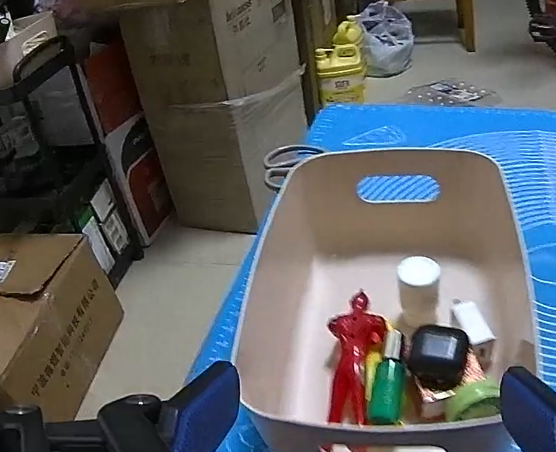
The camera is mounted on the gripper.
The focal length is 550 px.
How much distance lies between the surface at <250, 214> and the surface at <157, 340>, point to point? Answer: 38.2 centimetres
The surface at <157, 340> nearer to the lens than the surface at <305, 336>? Answer: no
Can you estimate how far the surface at <106, 171> is from the surface at <131, 294>? Answer: 29.3 centimetres
Has the surface at <106, 171> got more than 200 centimetres of space between it and the camera? Answer: no
I want the one farther from the camera, the surface at <89, 162> or the surface at <504, 439>. Answer: the surface at <89, 162>
need distance the surface at <89, 162> to the surface at <305, 336> Answer: 86.1 centimetres
how about the surface at <250, 214>, is it farther than 60 centimetres from the camera Answer: yes
Give me the range from the camera to the surface at <131, 294>. Answer: 129.0 centimetres
